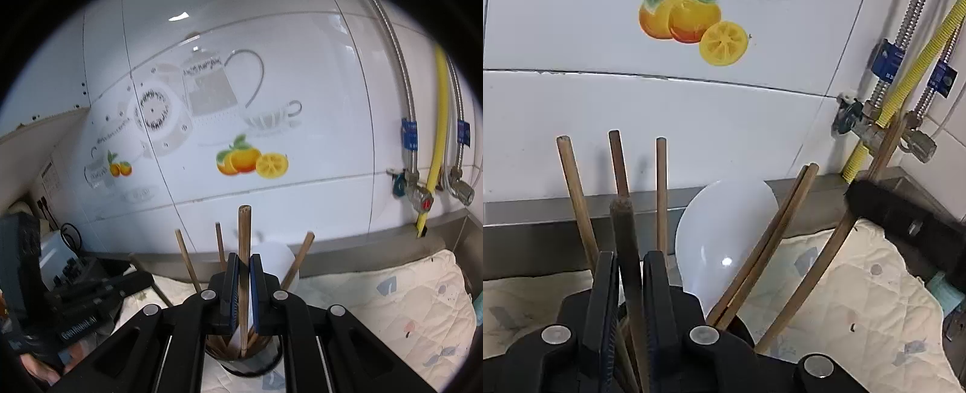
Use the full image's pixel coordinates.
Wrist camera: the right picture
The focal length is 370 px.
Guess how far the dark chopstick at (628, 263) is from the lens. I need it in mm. Roughly 123 mm.
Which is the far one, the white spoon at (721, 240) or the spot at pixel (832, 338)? My answer is the spot at pixel (832, 338).
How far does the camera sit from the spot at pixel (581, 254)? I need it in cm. Estimated at 29.5 cm.
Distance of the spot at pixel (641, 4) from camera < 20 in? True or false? True
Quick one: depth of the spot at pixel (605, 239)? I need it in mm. That's 300 mm.
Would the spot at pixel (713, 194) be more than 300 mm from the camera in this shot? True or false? False
